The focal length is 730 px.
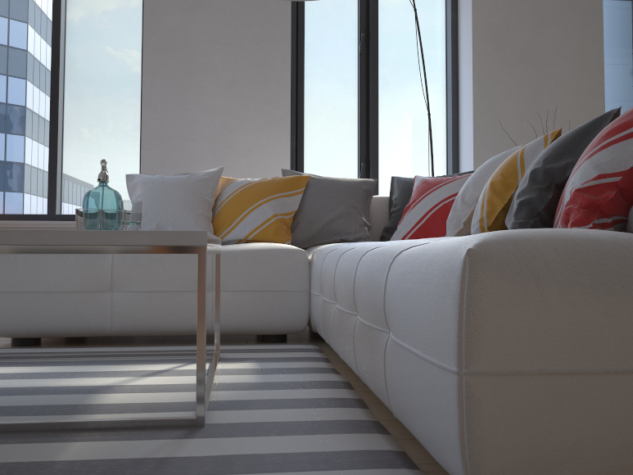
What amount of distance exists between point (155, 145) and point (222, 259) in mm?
2040

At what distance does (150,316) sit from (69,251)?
1486 mm

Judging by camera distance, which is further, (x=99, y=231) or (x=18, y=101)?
(x=18, y=101)

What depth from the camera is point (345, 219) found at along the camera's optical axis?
12.5 feet

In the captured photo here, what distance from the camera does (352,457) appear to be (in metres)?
1.38

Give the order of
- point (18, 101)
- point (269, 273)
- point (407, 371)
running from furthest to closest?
1. point (18, 101)
2. point (269, 273)
3. point (407, 371)

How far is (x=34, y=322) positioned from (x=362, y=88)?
323cm

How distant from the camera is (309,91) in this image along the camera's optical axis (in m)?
5.47

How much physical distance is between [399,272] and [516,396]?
0.43 metres

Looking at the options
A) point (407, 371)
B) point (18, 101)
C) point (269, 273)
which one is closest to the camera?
point (407, 371)

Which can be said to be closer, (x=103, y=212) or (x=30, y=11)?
(x=103, y=212)

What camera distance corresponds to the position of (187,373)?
2324mm

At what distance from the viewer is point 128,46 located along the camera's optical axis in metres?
5.34

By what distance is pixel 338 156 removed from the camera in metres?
5.49

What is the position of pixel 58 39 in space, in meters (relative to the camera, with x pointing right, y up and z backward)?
(-1.83, 1.41, -5.17)

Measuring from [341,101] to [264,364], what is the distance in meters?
3.36

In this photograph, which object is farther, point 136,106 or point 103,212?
point 136,106

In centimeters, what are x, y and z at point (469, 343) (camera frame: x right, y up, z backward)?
(21, -14, -99)

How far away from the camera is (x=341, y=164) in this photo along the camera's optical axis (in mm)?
5485

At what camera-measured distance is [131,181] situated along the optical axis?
13.0ft

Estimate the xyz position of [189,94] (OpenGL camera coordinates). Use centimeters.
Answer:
(-86, 97, -492)

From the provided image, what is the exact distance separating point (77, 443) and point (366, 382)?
2.21 feet

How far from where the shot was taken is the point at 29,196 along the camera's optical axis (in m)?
5.25
